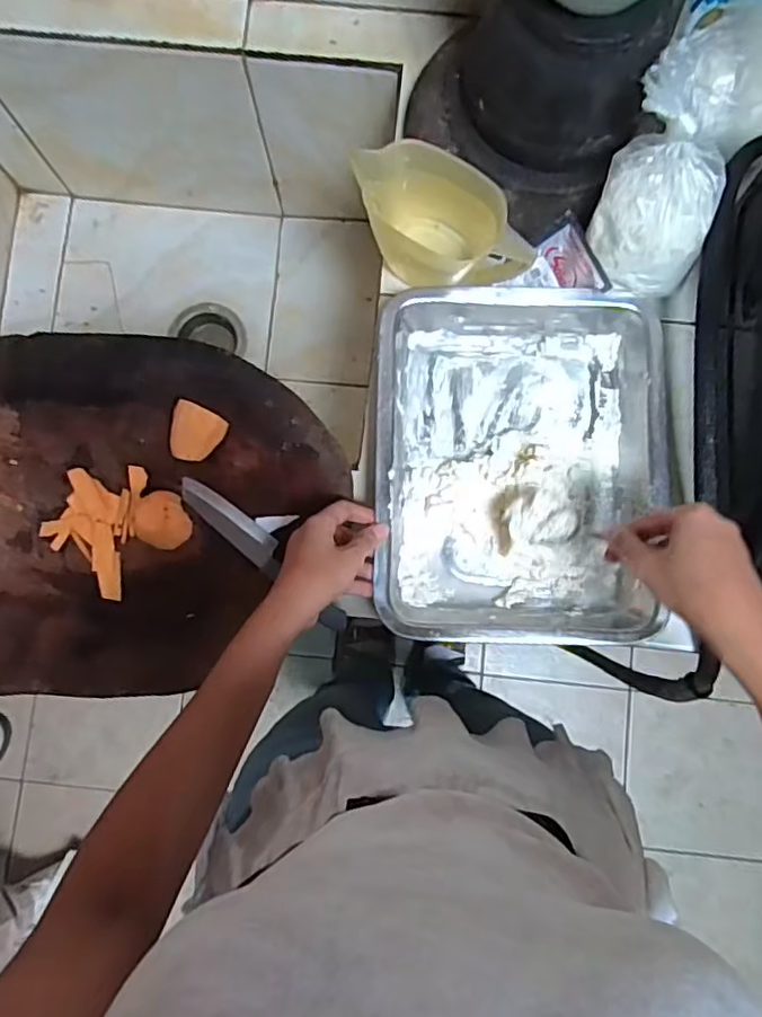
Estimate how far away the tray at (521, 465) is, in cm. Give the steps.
Edge pixels: (521, 287), (521, 642)
True size ≈ 30.5 cm
Size in the image = 642 − 287 = 355 px
Focal length ≈ 660 px
Depth = focal length × true size ÷ size in the image = 660 × 30.5 ÷ 355 = 56.7 cm
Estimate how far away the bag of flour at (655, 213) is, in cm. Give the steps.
Edge pixels: (680, 134), (624, 291)
True size ≈ 13.4 cm
Size in the image = √((680 − 624)² + (291 − 134)²) = 167 px
Depth = focal length × true size ÷ size in the image = 660 × 13.4 ÷ 167 = 53.0 cm
